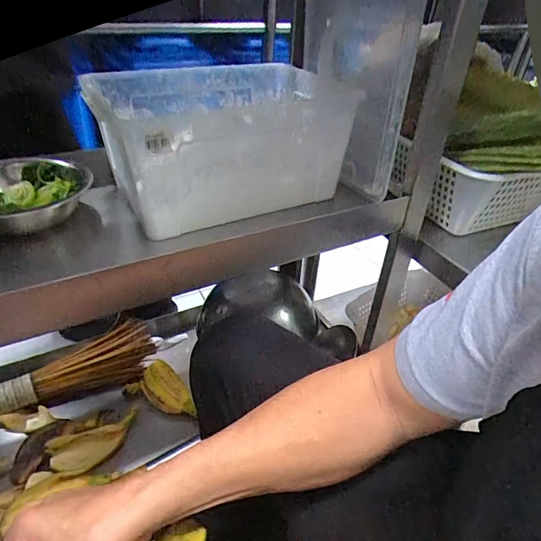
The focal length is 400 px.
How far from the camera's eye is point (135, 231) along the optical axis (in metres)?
0.50

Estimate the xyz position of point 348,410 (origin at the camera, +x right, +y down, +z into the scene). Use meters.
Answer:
(0.065, 0.117, 0.337)

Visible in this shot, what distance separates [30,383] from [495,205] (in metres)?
0.78

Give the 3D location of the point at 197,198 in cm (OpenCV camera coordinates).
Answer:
(-8.5, -8.4, 47.3)

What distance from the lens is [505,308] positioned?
24.9 cm

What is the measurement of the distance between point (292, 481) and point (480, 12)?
469 mm

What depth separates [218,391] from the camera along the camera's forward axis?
46.4 centimetres

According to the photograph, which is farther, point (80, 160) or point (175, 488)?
point (80, 160)

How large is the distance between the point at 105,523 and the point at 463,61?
20.70 inches

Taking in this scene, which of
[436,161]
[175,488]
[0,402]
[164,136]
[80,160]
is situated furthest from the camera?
[0,402]

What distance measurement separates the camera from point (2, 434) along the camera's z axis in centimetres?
64.7

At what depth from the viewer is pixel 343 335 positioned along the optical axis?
730mm

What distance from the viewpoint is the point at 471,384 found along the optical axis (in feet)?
0.91

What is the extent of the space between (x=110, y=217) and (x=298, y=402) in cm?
35.1

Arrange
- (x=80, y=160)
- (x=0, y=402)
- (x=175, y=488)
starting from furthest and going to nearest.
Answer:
(x=0, y=402), (x=80, y=160), (x=175, y=488)

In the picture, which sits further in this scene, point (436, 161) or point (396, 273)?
point (396, 273)

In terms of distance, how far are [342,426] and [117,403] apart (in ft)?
1.63

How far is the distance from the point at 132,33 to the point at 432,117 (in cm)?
86.5

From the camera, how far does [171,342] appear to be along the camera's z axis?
0.81m

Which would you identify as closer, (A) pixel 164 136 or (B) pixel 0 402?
(A) pixel 164 136

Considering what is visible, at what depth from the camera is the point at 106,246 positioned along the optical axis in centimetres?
49.5

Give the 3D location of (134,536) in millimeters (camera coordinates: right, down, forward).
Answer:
(-99, 193, 292)

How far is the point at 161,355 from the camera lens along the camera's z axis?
78.2cm
